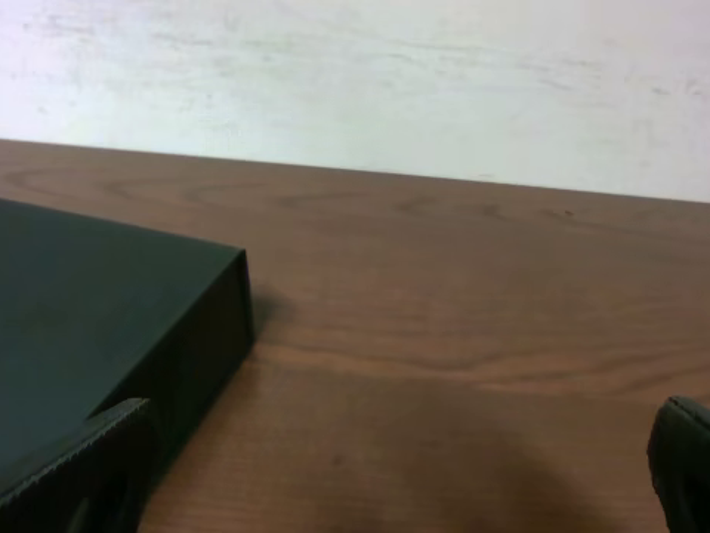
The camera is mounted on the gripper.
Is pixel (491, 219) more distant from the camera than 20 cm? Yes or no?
yes
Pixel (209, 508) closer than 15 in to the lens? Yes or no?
yes
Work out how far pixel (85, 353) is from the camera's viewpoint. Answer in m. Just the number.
0.225
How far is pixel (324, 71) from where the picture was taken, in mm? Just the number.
547
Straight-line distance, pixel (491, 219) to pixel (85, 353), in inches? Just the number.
16.3
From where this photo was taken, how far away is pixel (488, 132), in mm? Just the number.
562
